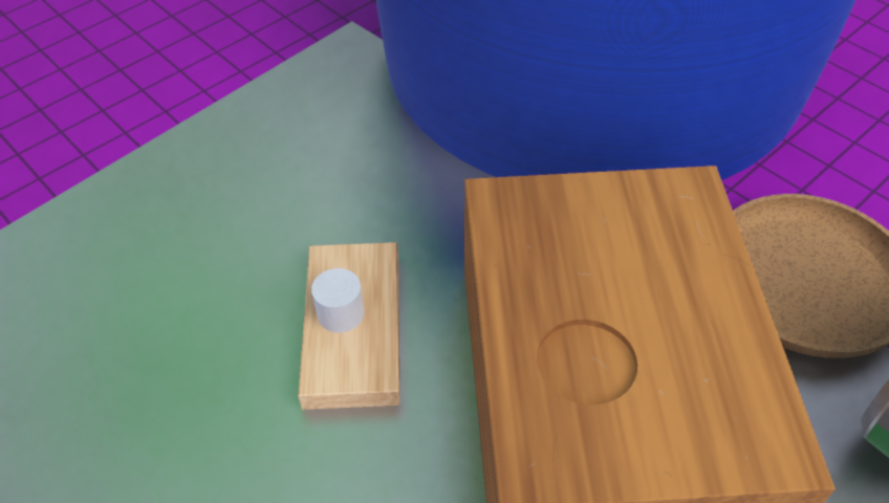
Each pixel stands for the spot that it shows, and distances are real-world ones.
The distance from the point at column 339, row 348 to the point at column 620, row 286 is 10.8 cm.
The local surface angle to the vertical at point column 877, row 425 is 7°.
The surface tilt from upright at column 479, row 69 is 2°.
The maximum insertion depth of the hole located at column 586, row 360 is 0.3 cm.
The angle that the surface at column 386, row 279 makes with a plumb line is 90°.
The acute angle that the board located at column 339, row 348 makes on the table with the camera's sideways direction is 88°.
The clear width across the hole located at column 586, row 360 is 3.1 cm.
